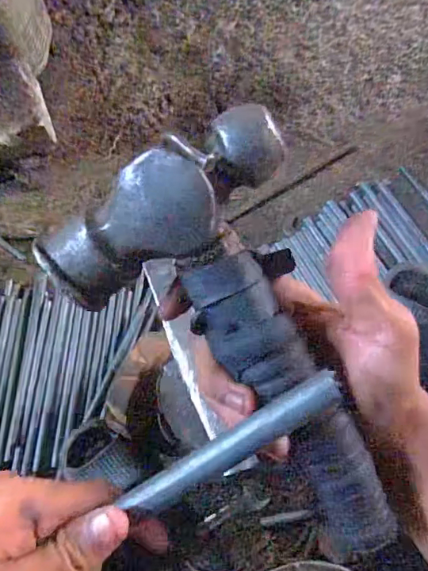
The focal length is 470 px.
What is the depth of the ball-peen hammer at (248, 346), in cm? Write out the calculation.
Edges: (104, 201), (396, 537)
Real size across the view ≈ 20.4 cm
Size in pixels = √((396 - 104)² + (537 - 201)²) = 445 px
Distance = focal length · real size / size in pixels = 470 · 20.4 / 445 = 21.5 cm
